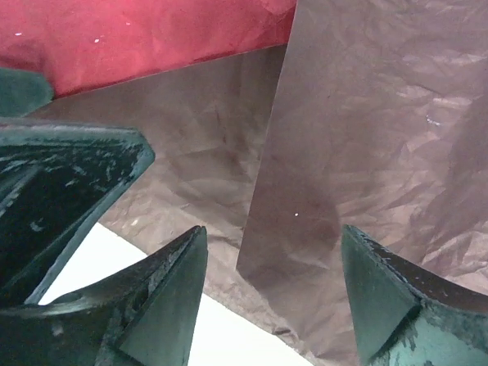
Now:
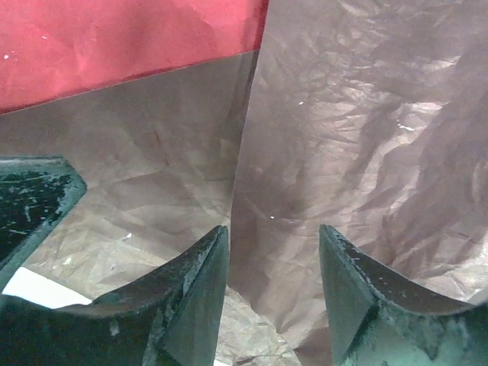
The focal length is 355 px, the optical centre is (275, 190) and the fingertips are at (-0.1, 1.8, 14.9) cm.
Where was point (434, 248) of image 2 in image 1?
[465, 245]
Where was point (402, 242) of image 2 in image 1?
[432, 240]
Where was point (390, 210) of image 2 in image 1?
[418, 207]
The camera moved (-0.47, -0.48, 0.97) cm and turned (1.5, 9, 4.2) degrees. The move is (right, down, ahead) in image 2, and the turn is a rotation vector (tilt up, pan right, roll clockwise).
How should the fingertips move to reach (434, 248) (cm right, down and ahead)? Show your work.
Match in image 1: (465, 245)
Lens distortion: too large to triangulate
Depth by eye ≈ 15.5 cm
Right of the camera = (x − centre x) × depth / focal length = (434 − 275) × 15.5 / 355 = 6.9 cm
Down from the camera = (y − centre y) × depth / focal length = (248 − 190) × 15.5 / 355 = 2.5 cm
From the fingertips = (right, down, depth) − fingertips = (6.9, 2.5, 15.5) − (-0.1, 1.8, 14.9) = (7.0, 0.7, 0.6) cm
Between the fingers? no
